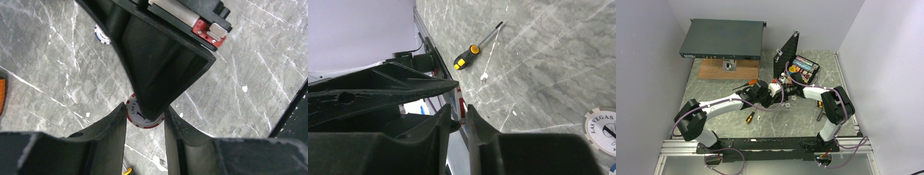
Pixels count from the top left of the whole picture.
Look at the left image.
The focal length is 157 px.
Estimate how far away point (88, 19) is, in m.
0.23
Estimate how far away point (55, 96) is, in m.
0.24
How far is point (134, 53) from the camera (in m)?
0.11
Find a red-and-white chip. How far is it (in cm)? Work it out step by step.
Position in the image: (144, 123)
Opposite edges: (125, 103), (157, 125)
Apparent size = √((157 − 125)² + (125 − 103)²) = 39 px
True size ≈ 3.9 cm
Distance = focal length × true size / apparent size = 157 × 3.9 / 39 = 15.7 cm
